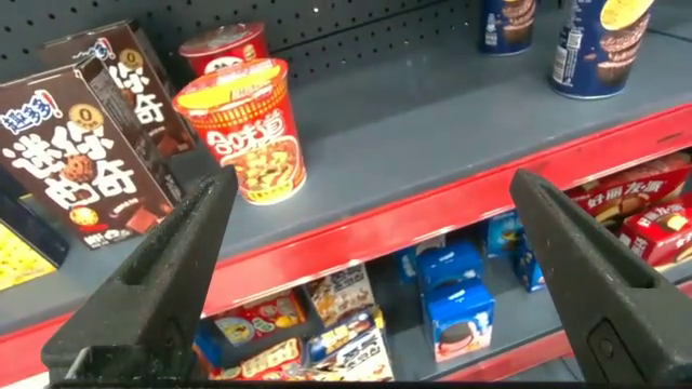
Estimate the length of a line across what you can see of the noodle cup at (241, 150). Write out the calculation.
Physical size ≈ 11.5 cm
Endpoints: (227, 68), (250, 202)
Size in the image = √((250 - 227)² + (202 - 68)²) = 136 px
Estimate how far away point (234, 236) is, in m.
0.30
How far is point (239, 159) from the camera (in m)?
0.28
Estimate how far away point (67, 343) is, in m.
0.06
